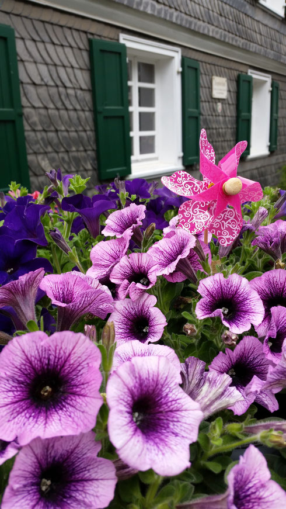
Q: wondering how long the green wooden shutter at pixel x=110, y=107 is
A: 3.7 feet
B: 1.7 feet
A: A
